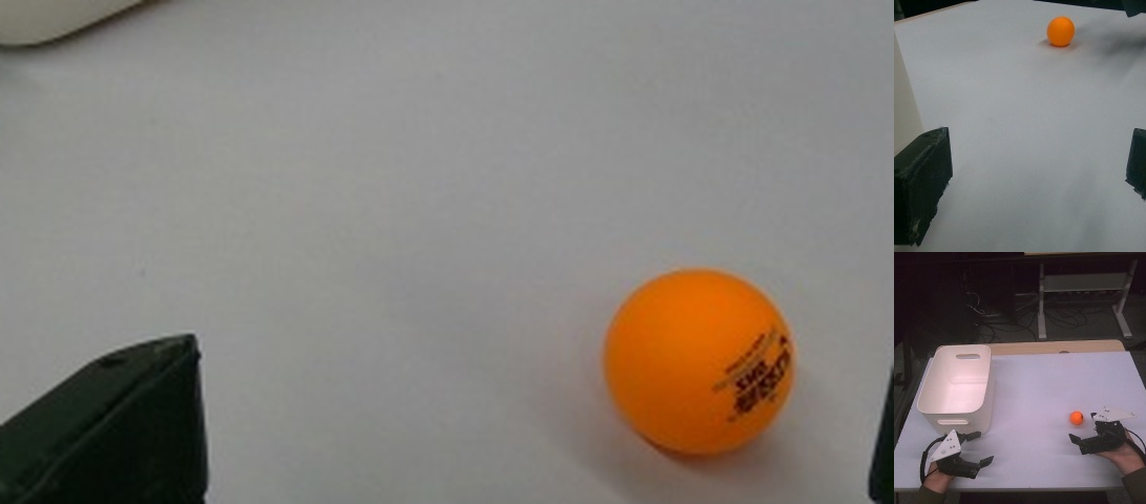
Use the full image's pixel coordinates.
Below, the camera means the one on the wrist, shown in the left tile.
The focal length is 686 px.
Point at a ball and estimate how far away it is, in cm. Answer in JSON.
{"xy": [700, 360], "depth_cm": 13.3}
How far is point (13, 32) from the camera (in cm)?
26.0
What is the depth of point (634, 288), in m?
0.185
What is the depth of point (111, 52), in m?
0.271
